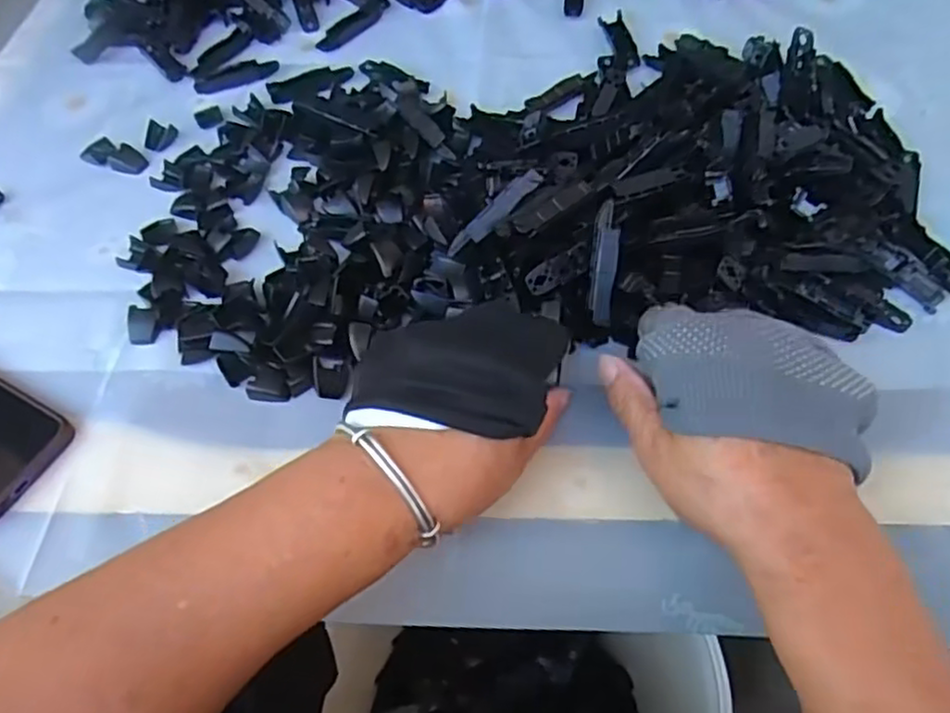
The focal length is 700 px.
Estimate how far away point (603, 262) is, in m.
0.364
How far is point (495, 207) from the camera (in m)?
0.382
